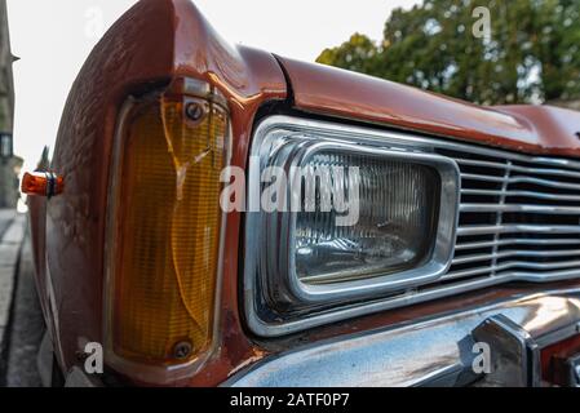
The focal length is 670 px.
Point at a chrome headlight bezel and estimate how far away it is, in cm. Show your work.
Pixel: (278, 227)
Opposite edges: (249, 325), (404, 137)
Size in pixels = √((404 − 249)² + (325 − 137)²) = 244 px
True size ≈ 20.0 cm
Distance from the camera = focal length × true size ÷ size in pixels = 670 × 20.0 ÷ 244 = 54.9 cm
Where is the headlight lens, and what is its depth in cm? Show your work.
Pixel: (348, 235)
Opposite edges: (244, 282), (448, 158)
Size in pixels = √((448 − 244)² + (282 − 158)²) = 239 px
True size ≈ 20.7 cm
Distance from the camera = focal length × true size ÷ size in pixels = 670 × 20.7 ÷ 239 = 58.0 cm
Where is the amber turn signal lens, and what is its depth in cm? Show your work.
Pixel: (167, 231)
Opposite edges: (156, 363), (180, 97)
Size in pixels = √((180 − 156)² + (363 − 97)²) = 267 px
True size ≈ 19.3 cm
Distance from the camera = focal length × true size ÷ size in pixels = 670 × 19.3 ÷ 267 = 48.4 cm
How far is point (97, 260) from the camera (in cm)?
50.0
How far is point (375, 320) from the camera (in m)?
0.608
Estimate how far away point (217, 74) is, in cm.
49.2
